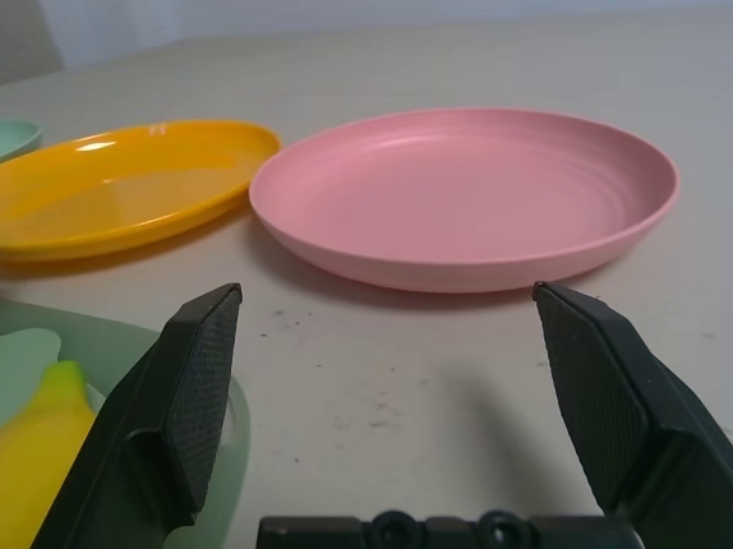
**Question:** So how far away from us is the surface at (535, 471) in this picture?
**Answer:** 14.1 cm

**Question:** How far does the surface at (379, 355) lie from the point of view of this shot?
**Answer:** 18.5 cm

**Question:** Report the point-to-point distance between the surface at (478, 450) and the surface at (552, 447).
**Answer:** 2.1 cm

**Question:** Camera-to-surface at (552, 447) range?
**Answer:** 14.8 cm

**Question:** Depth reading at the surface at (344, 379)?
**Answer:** 17.5 cm

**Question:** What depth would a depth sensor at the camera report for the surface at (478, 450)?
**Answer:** 14.8 cm

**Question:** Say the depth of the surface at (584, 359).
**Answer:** 10.1 cm

